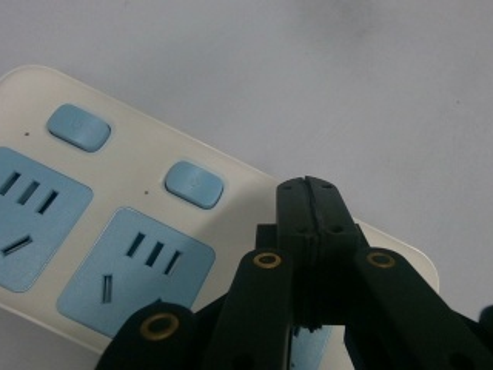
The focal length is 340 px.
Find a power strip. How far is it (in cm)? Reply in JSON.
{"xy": [99, 205], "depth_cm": 10.3}
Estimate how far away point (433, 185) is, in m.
0.163
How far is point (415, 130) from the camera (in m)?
0.171
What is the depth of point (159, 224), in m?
0.105
